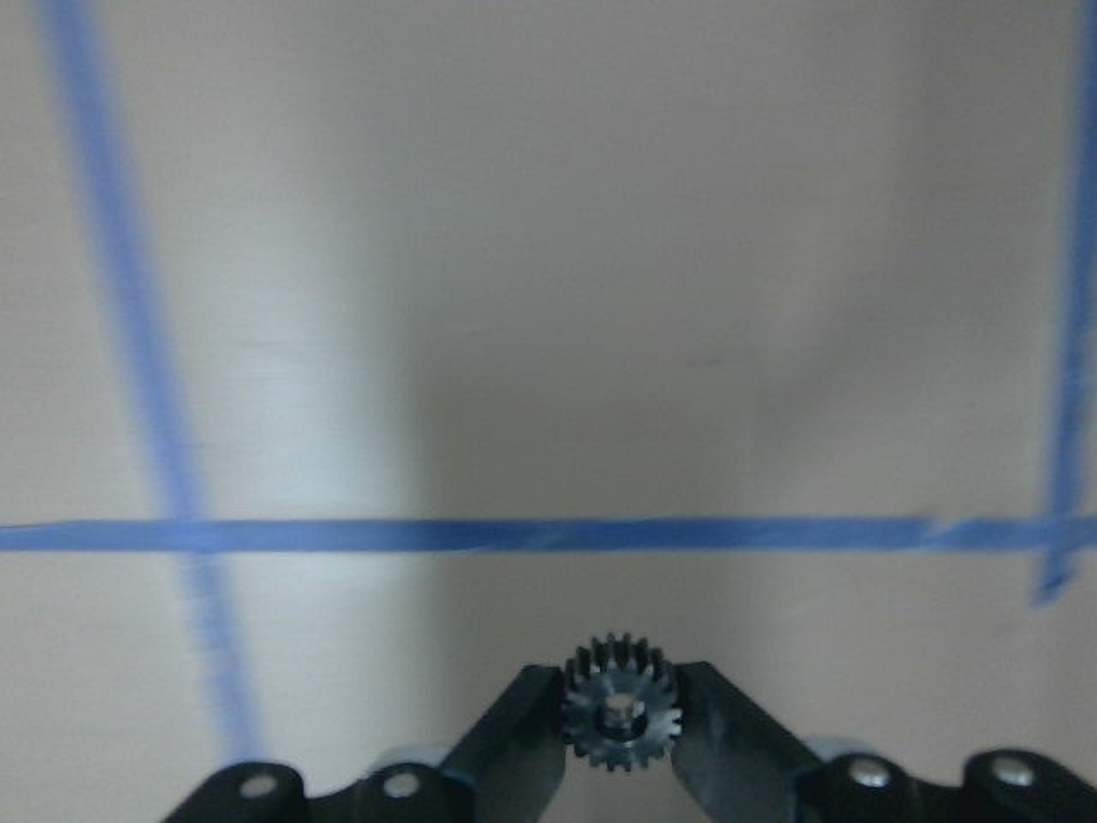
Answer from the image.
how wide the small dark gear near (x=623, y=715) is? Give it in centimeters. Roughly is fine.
2 cm
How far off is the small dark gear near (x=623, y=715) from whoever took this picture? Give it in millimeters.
135 mm
